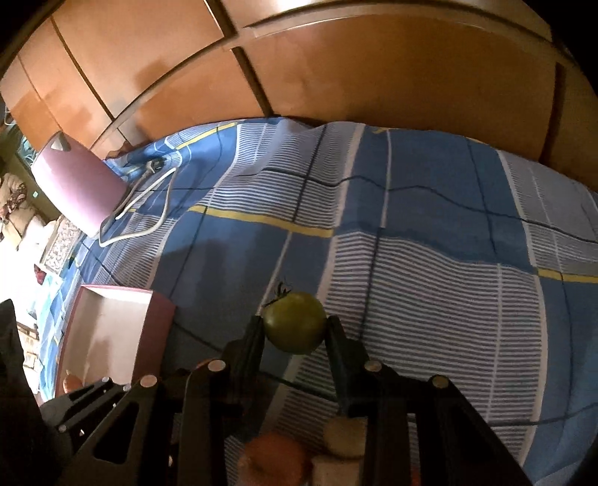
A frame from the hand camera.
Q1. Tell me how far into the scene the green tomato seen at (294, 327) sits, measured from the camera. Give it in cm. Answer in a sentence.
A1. The green tomato seen at (294, 327) sits 10.6 centimeters from the camera.

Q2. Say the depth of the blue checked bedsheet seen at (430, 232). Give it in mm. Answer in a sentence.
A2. The blue checked bedsheet seen at (430, 232) is at a depth of 136 millimeters.

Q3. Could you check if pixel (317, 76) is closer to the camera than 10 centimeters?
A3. No.

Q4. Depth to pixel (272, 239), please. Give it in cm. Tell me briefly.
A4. In camera coordinates, pixel (272, 239) has a depth of 18.2 centimeters.

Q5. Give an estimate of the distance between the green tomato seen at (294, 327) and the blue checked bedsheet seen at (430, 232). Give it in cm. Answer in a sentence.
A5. The Euclidean distance from the green tomato seen at (294, 327) to the blue checked bedsheet seen at (430, 232) measures 11.0 centimeters.

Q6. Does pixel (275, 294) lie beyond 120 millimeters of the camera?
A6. Yes.

